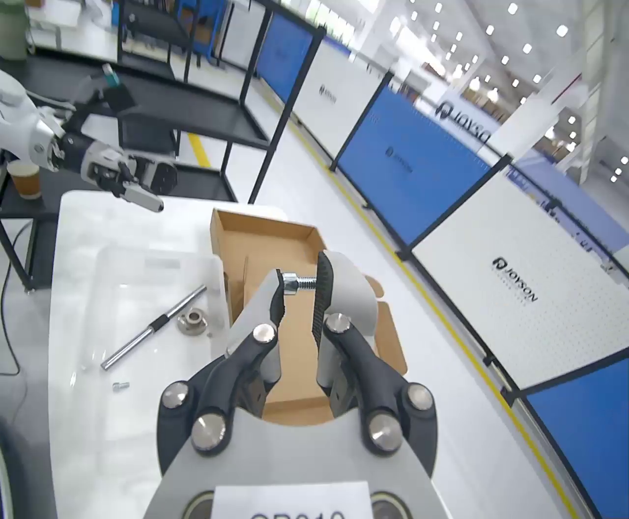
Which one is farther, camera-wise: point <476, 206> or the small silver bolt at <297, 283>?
Point <476, 206> sits farther back.
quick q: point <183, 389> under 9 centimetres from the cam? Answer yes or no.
yes
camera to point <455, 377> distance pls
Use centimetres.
Its depth is about 154.3 centimetres.
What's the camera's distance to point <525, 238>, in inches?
Point <525, 238> sits about 61.2 inches away.
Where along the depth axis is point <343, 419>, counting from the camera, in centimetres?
I'd estimate 6.0 centimetres.
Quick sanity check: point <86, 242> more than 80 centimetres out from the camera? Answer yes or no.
no
